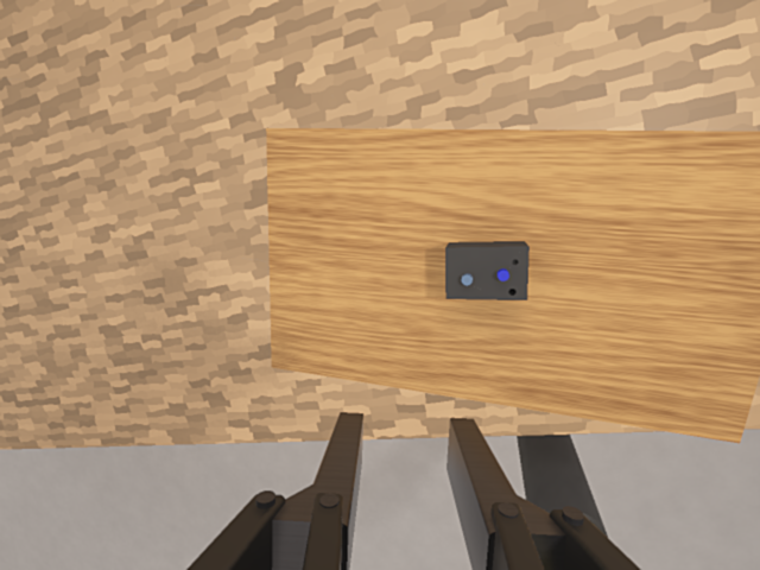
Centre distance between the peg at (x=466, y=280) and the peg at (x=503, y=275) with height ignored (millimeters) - 37 mm
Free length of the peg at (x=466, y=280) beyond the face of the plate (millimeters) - 9 mm
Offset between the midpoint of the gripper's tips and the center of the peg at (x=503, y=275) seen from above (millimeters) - 49 mm
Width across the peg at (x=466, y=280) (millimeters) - 11 mm
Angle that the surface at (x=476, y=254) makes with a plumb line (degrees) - 90 degrees
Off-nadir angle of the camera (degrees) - 19 degrees
